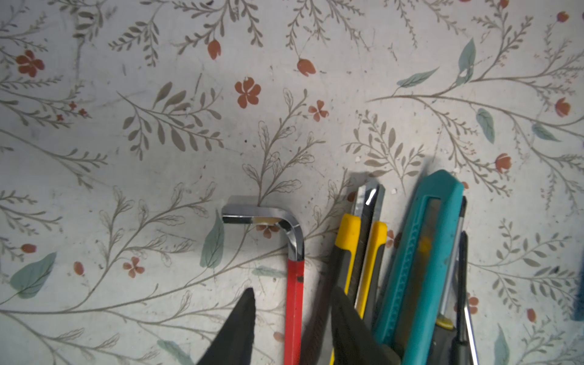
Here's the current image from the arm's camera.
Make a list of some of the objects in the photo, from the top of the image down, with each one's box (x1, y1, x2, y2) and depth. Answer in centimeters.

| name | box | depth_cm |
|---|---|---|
| blue plastic object | [374, 170, 464, 365] | 12.3 |
| yellow black utility knife | [300, 181, 387, 365] | 12.3 |
| black screwdriver | [450, 231, 470, 365] | 12.9 |

